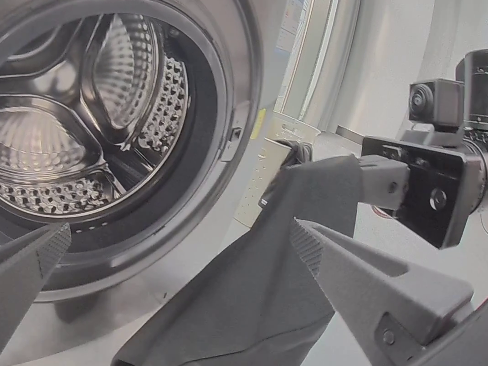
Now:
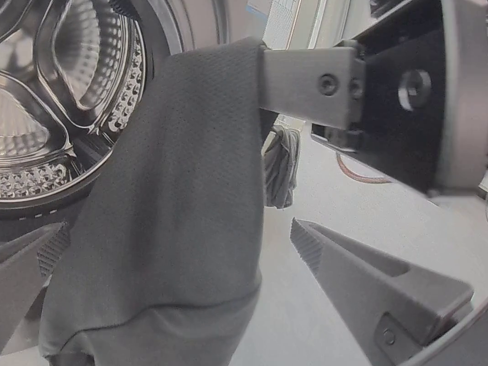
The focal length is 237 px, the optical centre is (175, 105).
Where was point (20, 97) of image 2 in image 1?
[62, 119]
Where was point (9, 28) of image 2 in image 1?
[55, 58]
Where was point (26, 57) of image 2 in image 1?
[67, 82]
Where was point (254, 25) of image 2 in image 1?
[280, 62]
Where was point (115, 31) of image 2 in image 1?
[145, 55]
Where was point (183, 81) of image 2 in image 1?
moved
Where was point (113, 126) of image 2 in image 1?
[144, 144]
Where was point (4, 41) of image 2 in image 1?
[50, 70]
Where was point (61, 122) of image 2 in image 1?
[97, 140]
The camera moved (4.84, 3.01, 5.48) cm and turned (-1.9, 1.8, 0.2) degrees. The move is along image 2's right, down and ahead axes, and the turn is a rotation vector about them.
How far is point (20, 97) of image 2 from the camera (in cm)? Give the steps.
Match in image 1: (62, 119)
Lens distortion: too large to triangulate
Depth: about 42.3 cm
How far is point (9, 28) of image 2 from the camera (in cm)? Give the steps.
Match in image 1: (55, 58)
Lens distortion: too large to triangulate
Depth: about 35.4 cm
